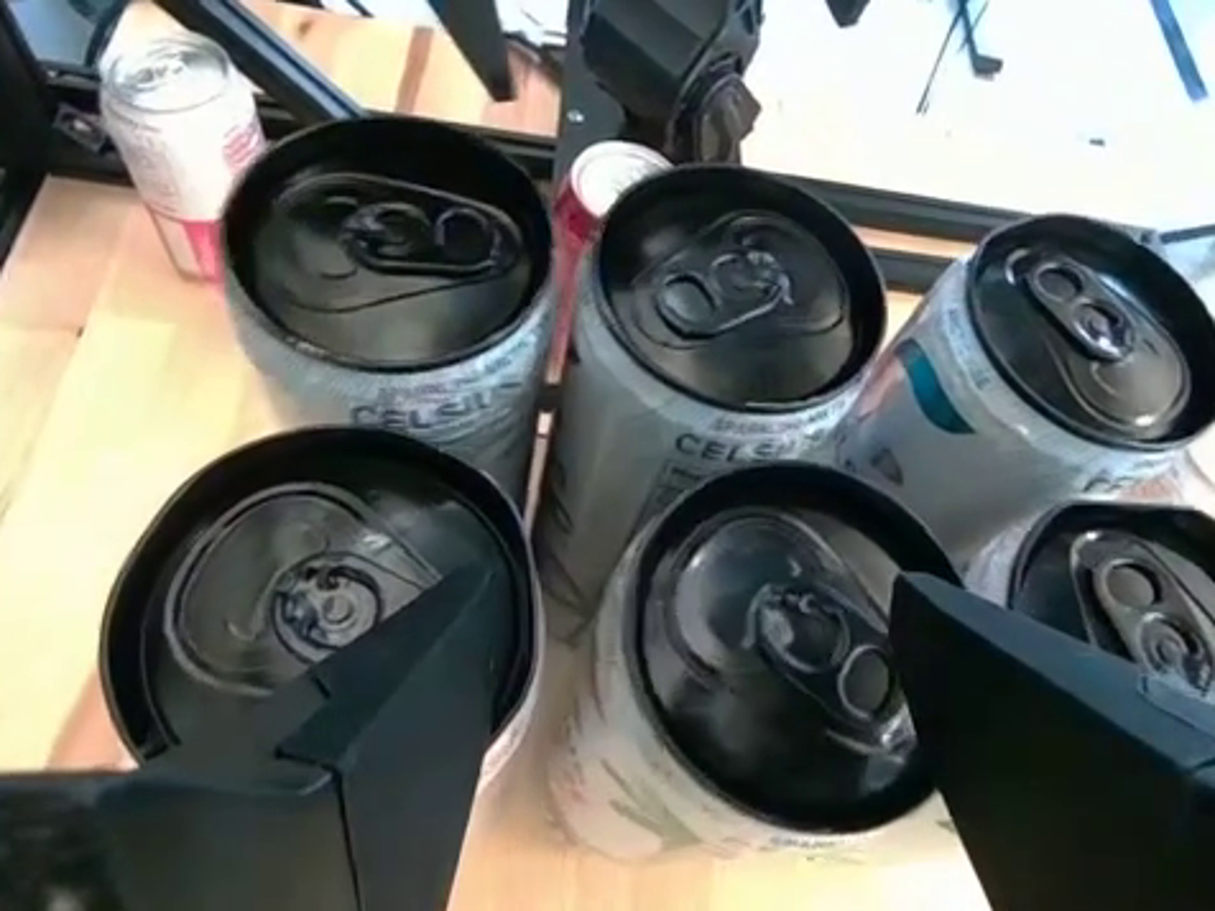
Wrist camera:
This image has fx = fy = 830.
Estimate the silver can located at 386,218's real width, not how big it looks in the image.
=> Roughly 2.0 inches.
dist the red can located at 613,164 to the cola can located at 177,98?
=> Straight line: 7.9 inches.
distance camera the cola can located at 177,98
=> It's 14.6 inches away.
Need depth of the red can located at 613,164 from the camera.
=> That's 15.6 inches.
